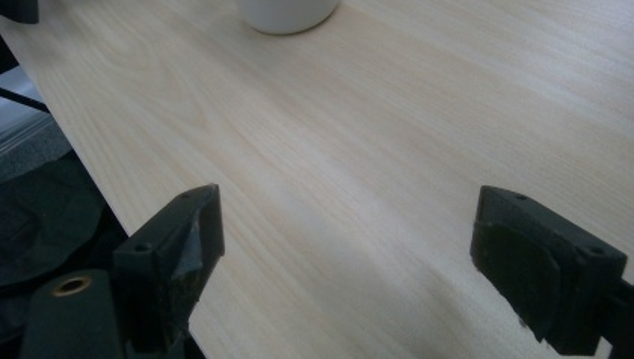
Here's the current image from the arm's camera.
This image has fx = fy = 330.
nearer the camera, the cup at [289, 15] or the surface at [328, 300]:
The surface at [328, 300]
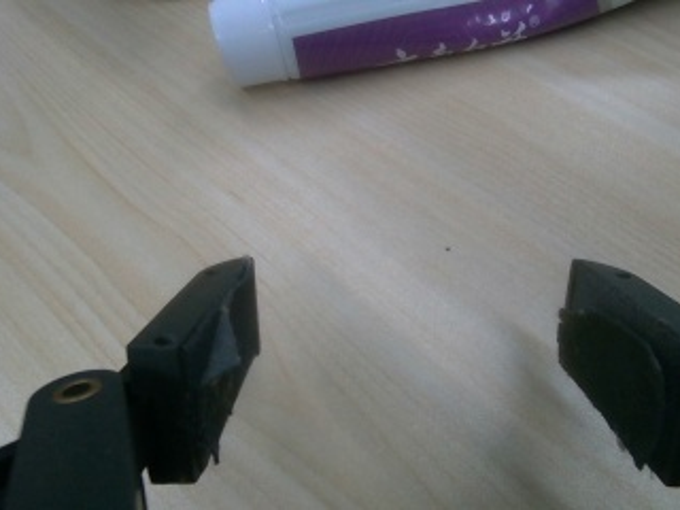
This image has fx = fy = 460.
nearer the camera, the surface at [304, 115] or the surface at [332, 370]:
The surface at [332, 370]
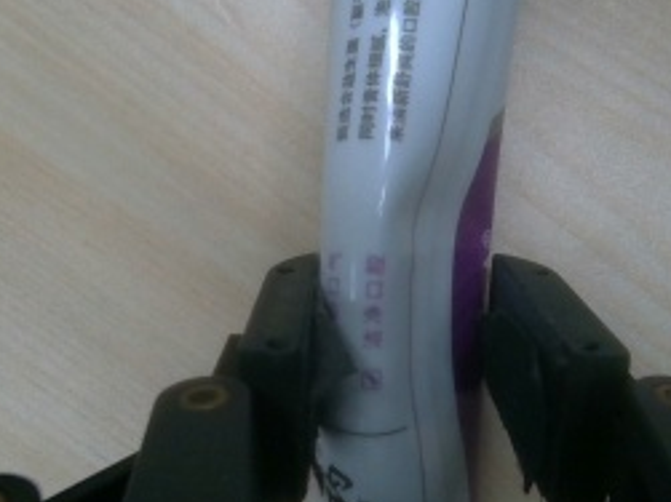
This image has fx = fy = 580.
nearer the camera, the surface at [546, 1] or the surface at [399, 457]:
The surface at [399, 457]
